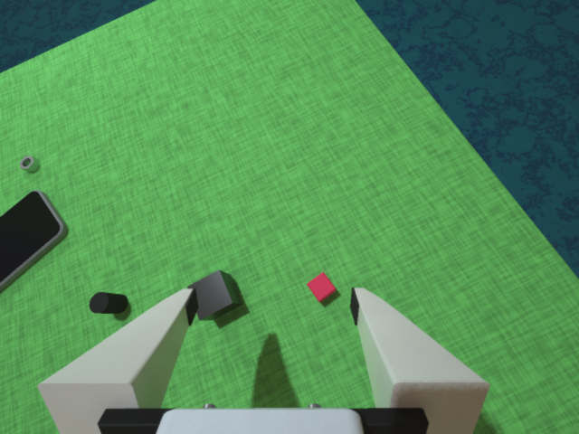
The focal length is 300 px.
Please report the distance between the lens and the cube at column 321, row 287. It's roughly 0.246 meters from the lens.
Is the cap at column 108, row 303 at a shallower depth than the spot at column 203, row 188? Yes.
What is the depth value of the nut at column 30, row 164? Somewhere near 0.341 meters.
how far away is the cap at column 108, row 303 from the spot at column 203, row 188 I'd say 0.133 meters.
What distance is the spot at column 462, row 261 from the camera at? Depth: 0.254 meters.
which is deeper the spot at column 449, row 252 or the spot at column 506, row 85 The spot at column 506, row 85 is further away.
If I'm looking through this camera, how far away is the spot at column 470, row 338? Roughly 0.235 meters.
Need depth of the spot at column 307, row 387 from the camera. That's 0.240 meters.
